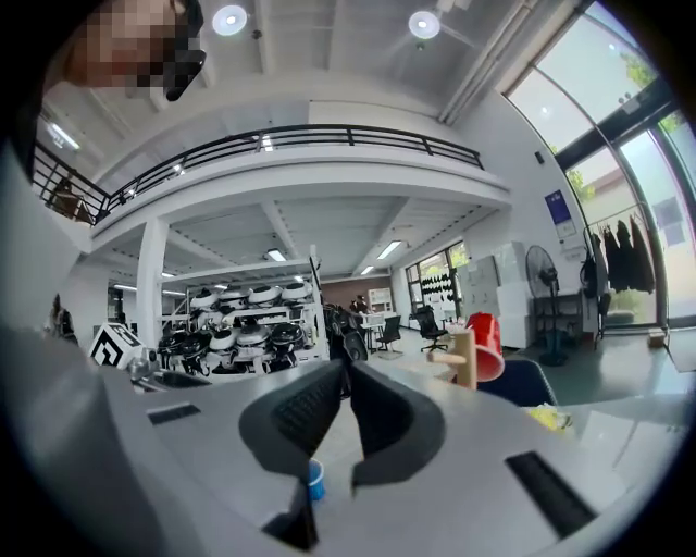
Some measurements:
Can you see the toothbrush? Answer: no
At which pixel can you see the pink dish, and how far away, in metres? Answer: I don't see the pink dish anywhere in the frame.
